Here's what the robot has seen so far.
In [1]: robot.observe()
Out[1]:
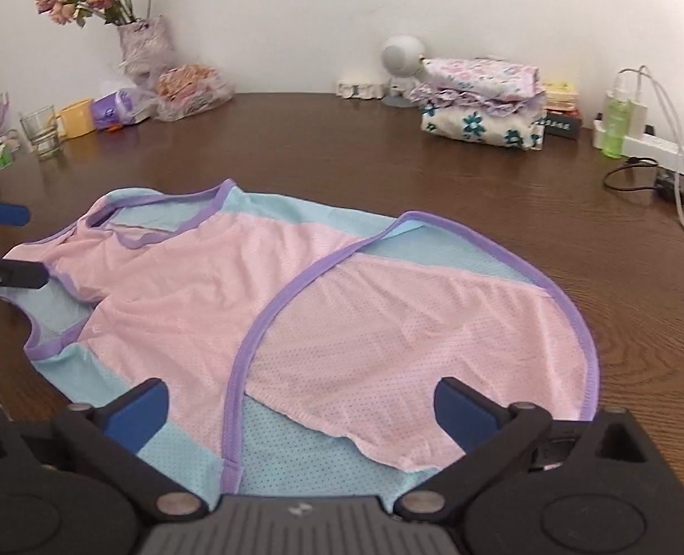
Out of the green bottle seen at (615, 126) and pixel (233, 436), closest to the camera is pixel (233, 436).
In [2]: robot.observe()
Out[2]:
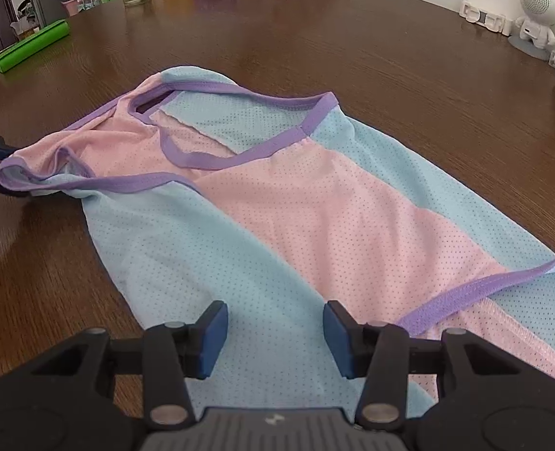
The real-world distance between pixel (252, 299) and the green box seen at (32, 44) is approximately 64.3 centimeters.
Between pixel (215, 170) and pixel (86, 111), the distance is 19.8 centimeters.
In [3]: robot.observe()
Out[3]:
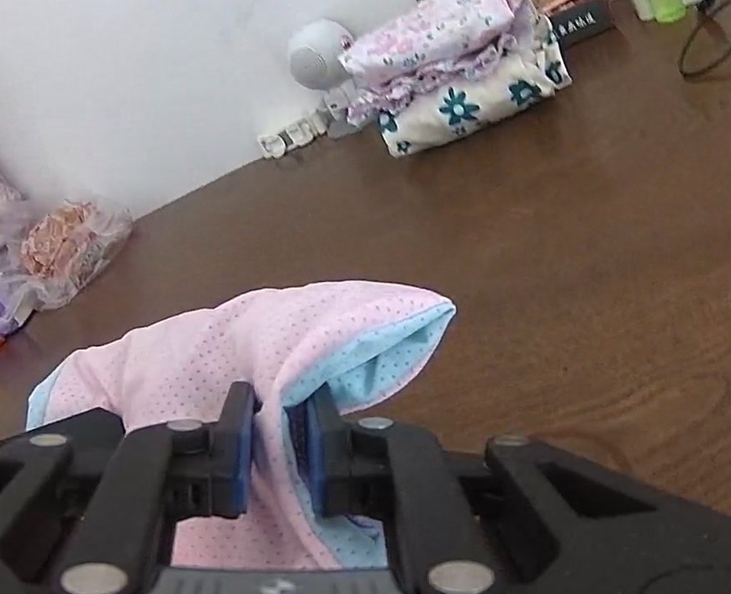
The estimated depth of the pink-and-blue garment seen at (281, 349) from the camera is 13.6 centimeters.
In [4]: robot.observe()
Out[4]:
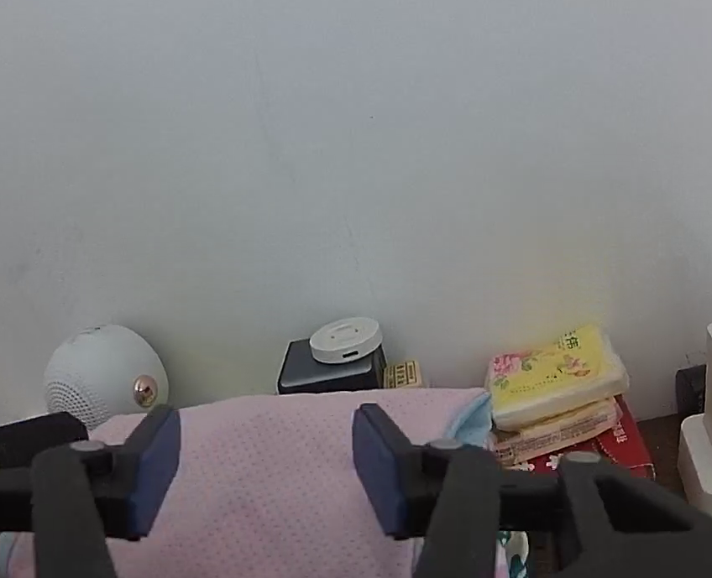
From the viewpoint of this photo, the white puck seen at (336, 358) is 32.9 centimeters away.
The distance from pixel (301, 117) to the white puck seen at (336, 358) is 13.3 centimeters.
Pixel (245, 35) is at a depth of 32.5 centimeters.
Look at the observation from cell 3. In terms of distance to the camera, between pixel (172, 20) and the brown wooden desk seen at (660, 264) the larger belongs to pixel (172, 20).
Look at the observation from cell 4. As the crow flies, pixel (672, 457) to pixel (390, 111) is 24.4 centimeters.
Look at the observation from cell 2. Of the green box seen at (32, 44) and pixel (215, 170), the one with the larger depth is the green box seen at (32, 44).
